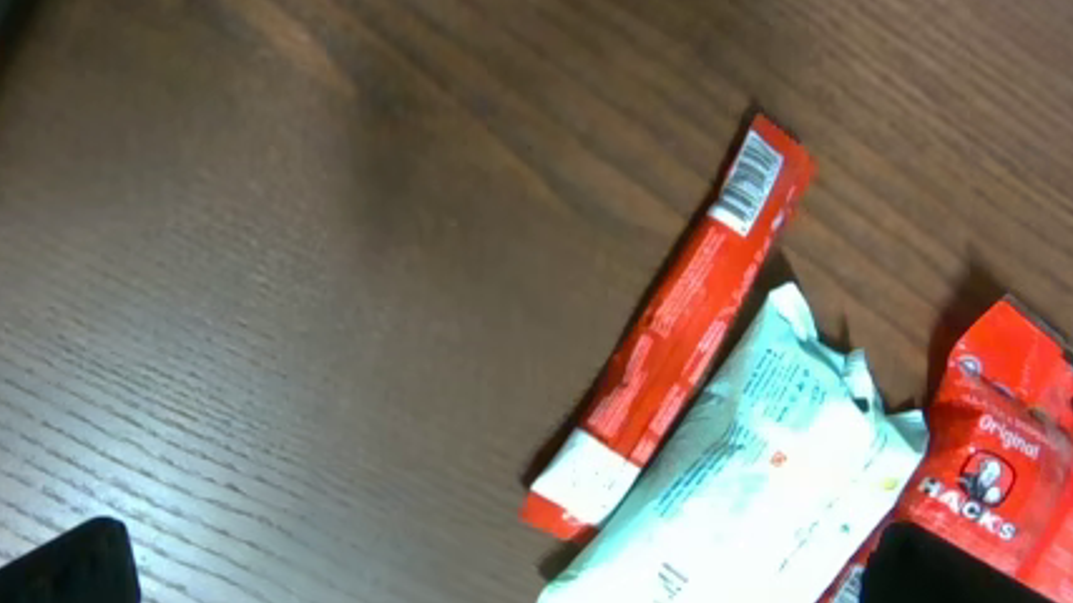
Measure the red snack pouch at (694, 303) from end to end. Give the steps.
Actual size ~ 15.4 cm
Opposite edges: (556, 534), (793, 140)
Apparent size = sqrt((793 - 556)**2 + (534 - 140)**2) = 460 px
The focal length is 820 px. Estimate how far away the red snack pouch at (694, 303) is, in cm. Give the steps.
Distance = focal length * actual size / apparent size = 820 * 15.4 / 460 = 27.5 cm
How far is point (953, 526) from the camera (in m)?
0.27
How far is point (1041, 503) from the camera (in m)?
0.27
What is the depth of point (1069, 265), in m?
0.31
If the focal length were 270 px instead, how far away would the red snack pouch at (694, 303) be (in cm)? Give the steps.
Distance = focal length * actual size / apparent size = 270 * 15.4 / 460 = 9.0 cm
